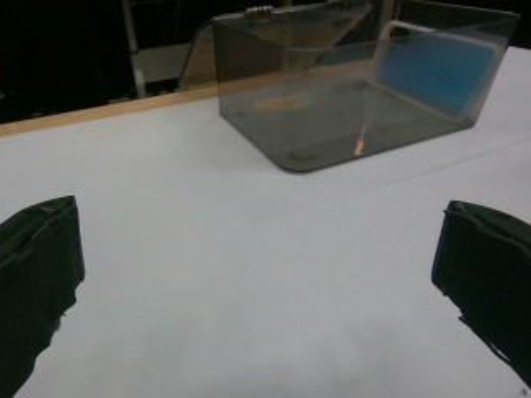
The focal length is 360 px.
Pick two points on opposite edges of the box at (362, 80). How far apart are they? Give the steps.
Physical size: about 25.7 cm
Edges: (219, 98), (499, 64)
Size in the image = sqrt((499 - 219)^2 + (98 - 64)^2) = 282 px
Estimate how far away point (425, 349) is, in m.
0.169
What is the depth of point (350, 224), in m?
0.243
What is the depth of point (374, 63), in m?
0.262
